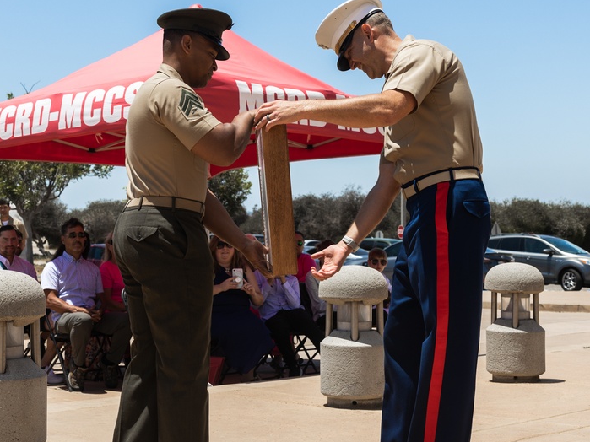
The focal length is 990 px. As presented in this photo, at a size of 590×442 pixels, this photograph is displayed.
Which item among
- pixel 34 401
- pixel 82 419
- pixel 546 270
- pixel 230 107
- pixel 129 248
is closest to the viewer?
pixel 129 248

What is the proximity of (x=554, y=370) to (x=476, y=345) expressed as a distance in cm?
539

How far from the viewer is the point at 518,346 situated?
27.0ft

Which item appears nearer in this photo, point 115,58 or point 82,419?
point 82,419

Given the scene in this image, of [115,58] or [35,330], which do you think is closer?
[35,330]

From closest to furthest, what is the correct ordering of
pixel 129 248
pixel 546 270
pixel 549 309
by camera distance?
pixel 129 248 < pixel 549 309 < pixel 546 270

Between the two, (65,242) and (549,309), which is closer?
(65,242)

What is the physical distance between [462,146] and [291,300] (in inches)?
216

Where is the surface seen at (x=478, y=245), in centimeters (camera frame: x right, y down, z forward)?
(75, 10, 403)

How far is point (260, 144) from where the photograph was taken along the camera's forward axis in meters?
4.04

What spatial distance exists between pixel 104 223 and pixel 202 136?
57.8 meters

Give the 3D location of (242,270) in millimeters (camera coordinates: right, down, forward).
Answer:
(-478, 451, 9032)

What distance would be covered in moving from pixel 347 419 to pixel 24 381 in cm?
228

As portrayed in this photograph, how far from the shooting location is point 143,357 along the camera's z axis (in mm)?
4118

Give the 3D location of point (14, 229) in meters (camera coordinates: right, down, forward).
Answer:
(-2.63, 0.08, 9.28)

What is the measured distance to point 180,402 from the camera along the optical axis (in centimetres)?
402

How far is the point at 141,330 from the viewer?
4121mm

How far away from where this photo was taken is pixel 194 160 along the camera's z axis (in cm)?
410

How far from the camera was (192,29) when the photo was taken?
162 inches

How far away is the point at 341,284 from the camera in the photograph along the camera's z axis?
278 inches

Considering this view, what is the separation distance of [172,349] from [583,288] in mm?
24229

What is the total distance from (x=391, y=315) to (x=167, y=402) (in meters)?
1.03

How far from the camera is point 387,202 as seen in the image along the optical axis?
435cm
